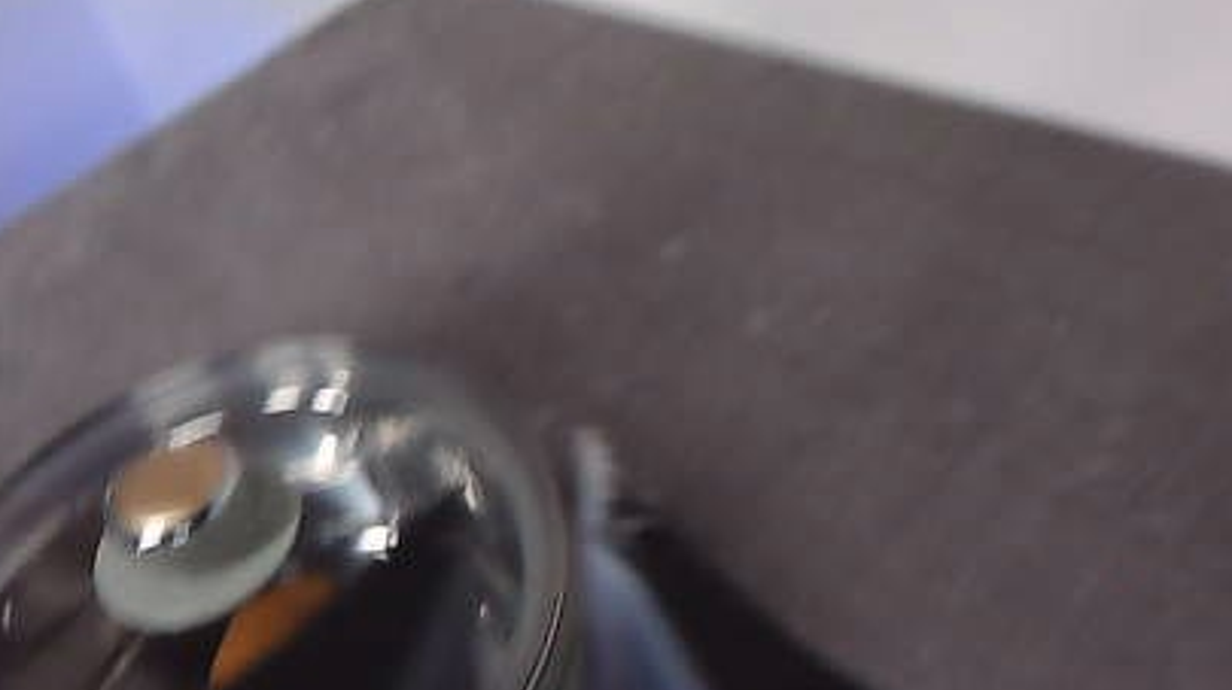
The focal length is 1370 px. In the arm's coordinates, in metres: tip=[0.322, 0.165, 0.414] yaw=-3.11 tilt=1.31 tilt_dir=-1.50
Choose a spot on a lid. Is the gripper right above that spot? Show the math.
Lid: pixel (199, 518)
Going straight down, the gripper lands: below the image
Offset right in the image: about -0.137 m
Offset up in the image: about 0.207 m
Image right, in the arm's axes = (cos(yaw), sin(yaw)) = (cos(-3.11), sin(-3.11)) = (-1.000, -0.032)
Image up, in the arm's axes = (-sin(yaw), cos(yaw)) = (0.032, -1.000)
Move = offset right * image right + offset up * image up = -0.137 * (-1.000, -0.032) + 0.207 * (0.032, -1.000) = (0.144, -0.203) m
New position = tip + move = (0.322, 0.165) + (0.144, -0.203) = (0.466, -0.038) m
Distance to move = sqrt(0.144^2 + (-0.203)^2) = 0.249 m
Lined up (within 0.02 m)? 0.249 >= 0.02, so no
